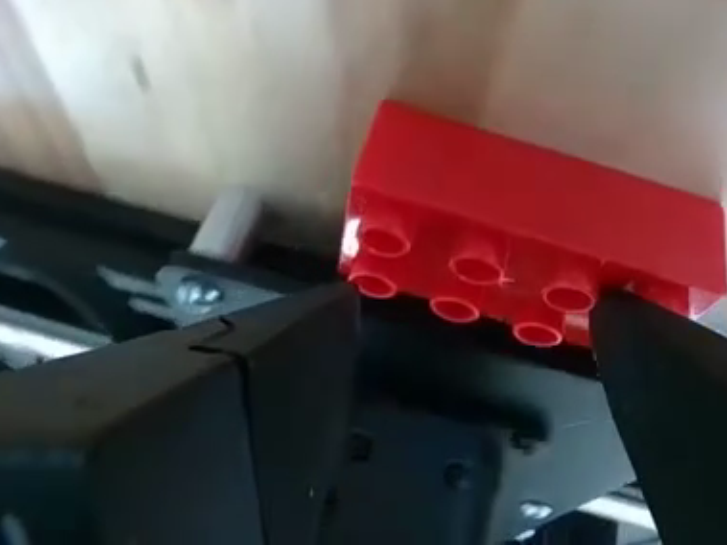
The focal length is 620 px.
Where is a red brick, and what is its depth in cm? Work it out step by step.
Position in the image: (538, 244)
Edge pixels: (351, 189), (714, 301)
Span in pixels = √((714 - 351)² + (301 - 189)²) = 380 px
Actual span ≈ 6.0 cm
Depth = focal length · actual span / span in pixels = 620 · 6.0 / 380 = 9.8 cm
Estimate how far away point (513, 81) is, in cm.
9.4
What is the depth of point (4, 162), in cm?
14.7
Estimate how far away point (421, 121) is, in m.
0.101
